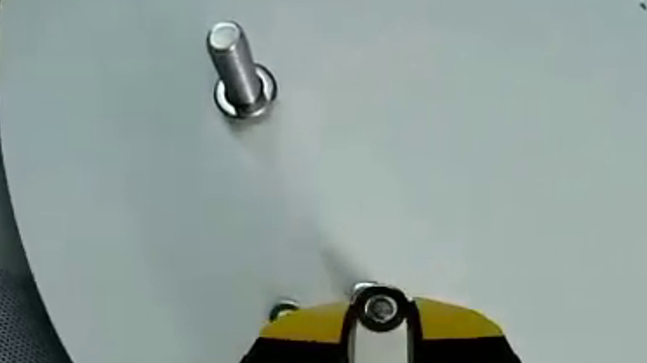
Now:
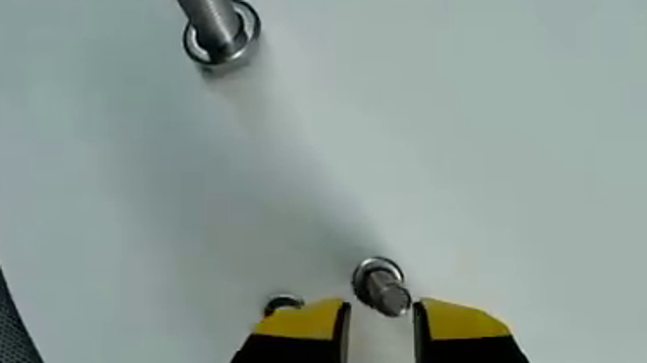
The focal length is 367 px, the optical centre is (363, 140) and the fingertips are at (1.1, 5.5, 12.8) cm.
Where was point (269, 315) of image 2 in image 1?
[273, 319]
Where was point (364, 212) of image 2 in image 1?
[359, 242]
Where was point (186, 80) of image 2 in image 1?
[211, 126]
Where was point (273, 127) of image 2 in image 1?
[286, 171]
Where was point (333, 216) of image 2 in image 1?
[332, 245]
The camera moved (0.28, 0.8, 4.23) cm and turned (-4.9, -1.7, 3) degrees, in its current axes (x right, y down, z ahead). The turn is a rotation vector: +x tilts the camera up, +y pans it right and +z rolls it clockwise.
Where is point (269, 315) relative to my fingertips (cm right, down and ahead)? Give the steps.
Same point in image 1: (273, 319)
Lens distortion: too large to triangulate
Depth: about 12.9 cm
Right of the camera: about -3.7 cm
Down from the camera: about 6.9 cm
Offset = (right, down, depth) - fingertips = (-3.7, 6.9, 12.9) - (1.1, 5.5, 12.8) = (-4.8, 1.4, 0.1) cm
Would closing now pinch that exact spot? maybe
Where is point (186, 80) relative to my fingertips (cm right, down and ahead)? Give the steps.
Same point in image 1: (211, 126)
Lens distortion: too large to triangulate
Depth: about 16.0 cm
Right of the camera: about -8.5 cm
Down from the camera: about -2.9 cm
Offset = (right, down, depth) - fingertips = (-8.5, -2.9, 16.0) - (1.1, 5.5, 12.8) = (-9.6, -8.4, 3.2) cm
Would closing now pinch that exact spot? no
